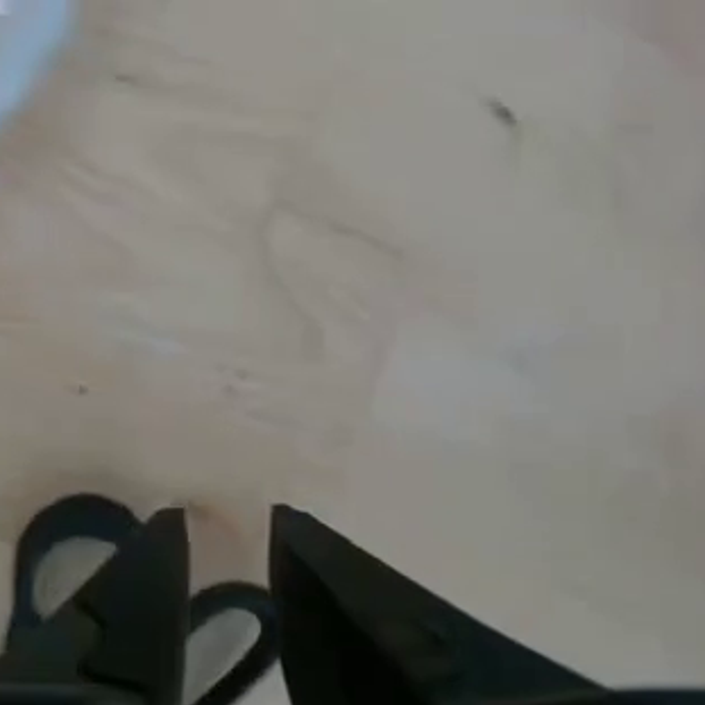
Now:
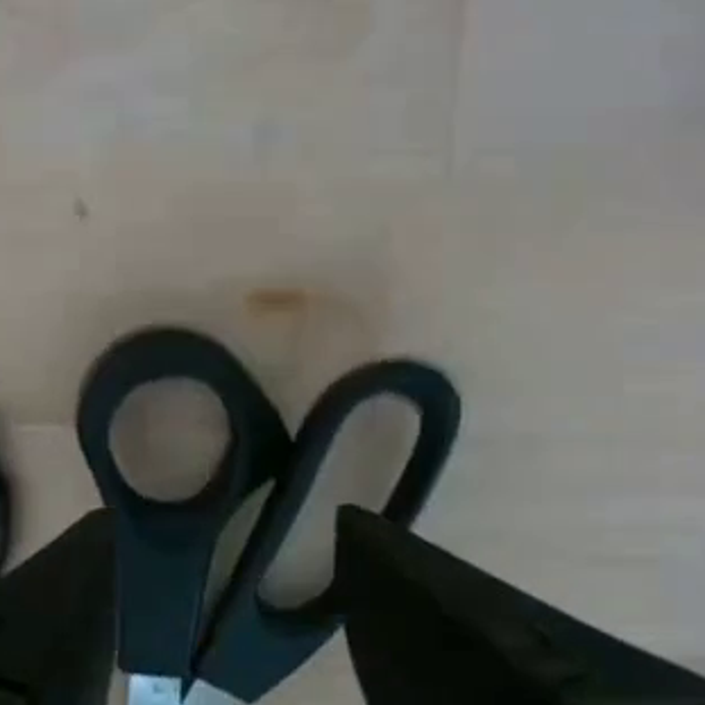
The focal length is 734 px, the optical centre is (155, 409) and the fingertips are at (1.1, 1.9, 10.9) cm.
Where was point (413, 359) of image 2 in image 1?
[266, 590]
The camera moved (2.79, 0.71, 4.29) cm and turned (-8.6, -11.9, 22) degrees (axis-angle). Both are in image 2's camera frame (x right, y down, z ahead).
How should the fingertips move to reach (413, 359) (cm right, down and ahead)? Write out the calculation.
Same point in image 1: (266, 590)
Lens distortion: small
Corrected for the turn = (266, 590) rotated by (8.6, 11.9, -22) degrees = (464, 400)
Shift in x = 464 − 413 = 51 px
Pixels from centre = 464 − 155 = 309 px
Depth = (focal length × move right − pixels from centre × move ahead) / shift = (734 × 2.79 − 309 × 4.29) / 51 = (2047.86 − 1325.61) / 51 = 722.25 / 51 = 14.2 cm
Right of the camera = (x − centre x) × depth / focal length = (413 − 155) × 14.2 / 734 = 5.0 cm
Down from the camera = (y − centre y) × depth / focal length = (359 − 409) × 14.2 / 734 = -1.0 cm
From the fingertips = (right, down, depth) − fingertips = (5.0, -1.0, 14.2) − (1.1, 1.9, 10.9) = (3.9, -2.9, 3.3) cm
Would the fingertips close on that exact spot? no
